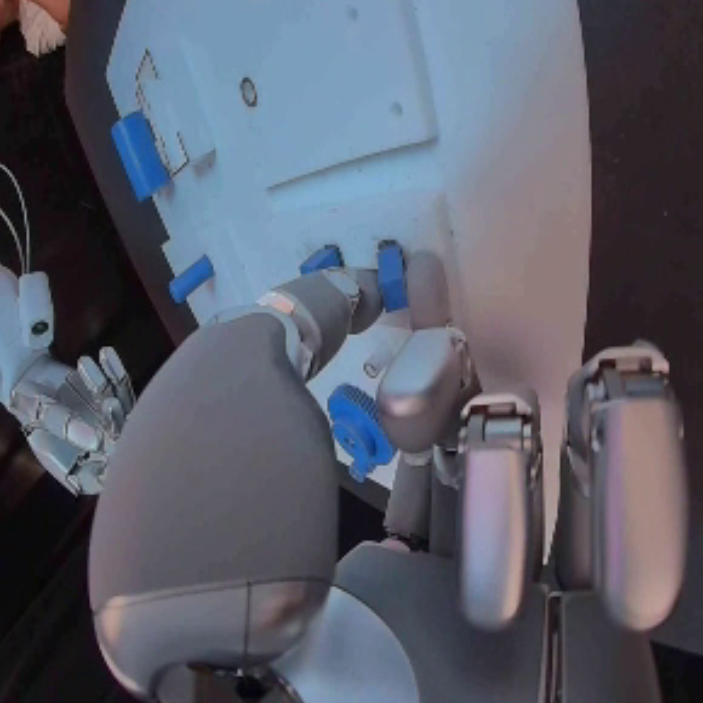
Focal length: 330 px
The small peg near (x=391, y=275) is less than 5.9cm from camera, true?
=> No.
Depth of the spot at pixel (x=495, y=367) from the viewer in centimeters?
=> The spot at pixel (x=495, y=367) appears at a camera distance of 14.1cm.
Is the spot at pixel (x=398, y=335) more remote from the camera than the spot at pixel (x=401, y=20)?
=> Yes.
